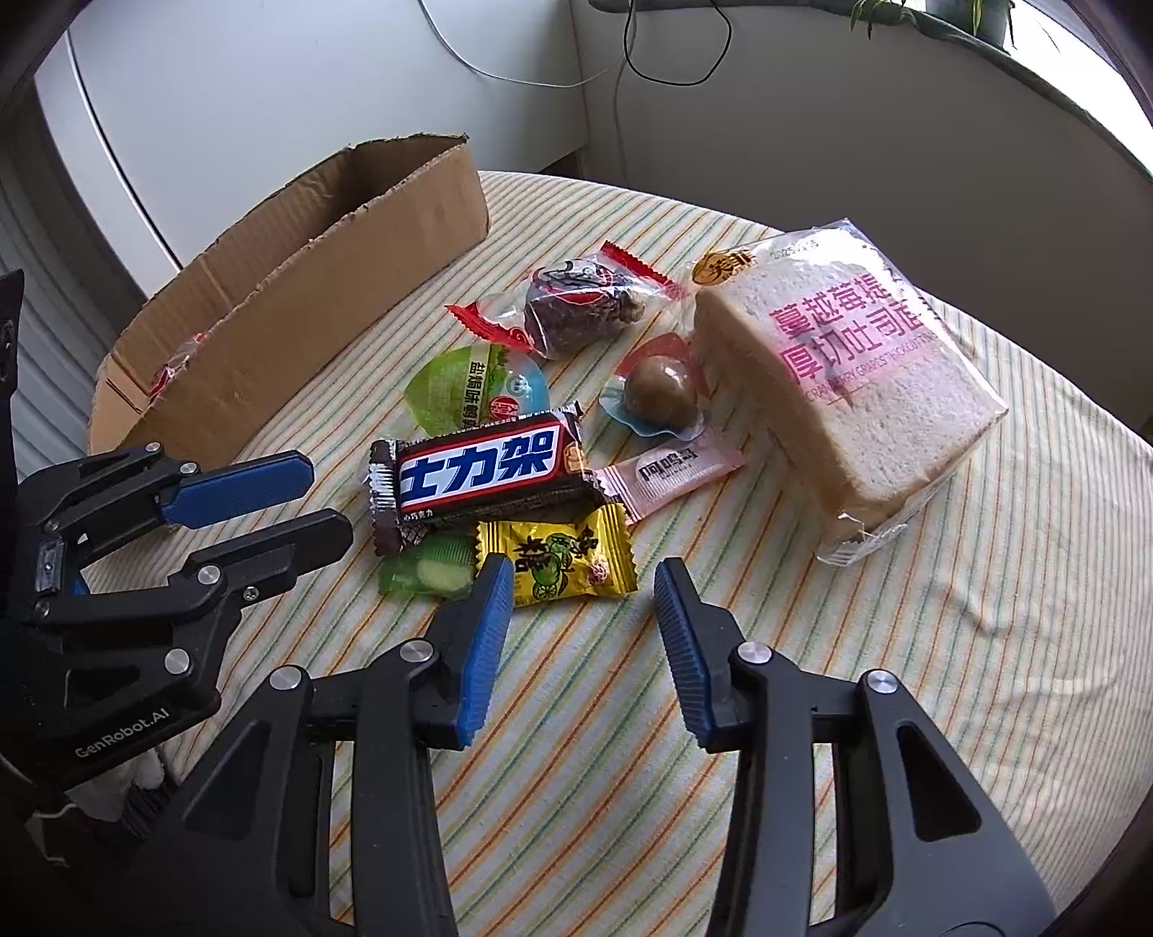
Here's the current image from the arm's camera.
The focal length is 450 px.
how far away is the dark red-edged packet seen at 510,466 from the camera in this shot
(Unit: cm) ~13.3cm
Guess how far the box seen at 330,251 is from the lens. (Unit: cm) ~16.0cm
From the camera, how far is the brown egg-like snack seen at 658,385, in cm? ~14.8cm
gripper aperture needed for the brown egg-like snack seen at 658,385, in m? ~0.025m
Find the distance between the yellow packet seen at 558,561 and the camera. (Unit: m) ~0.126m
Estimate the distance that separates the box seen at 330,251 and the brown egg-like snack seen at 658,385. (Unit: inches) ~6.0in
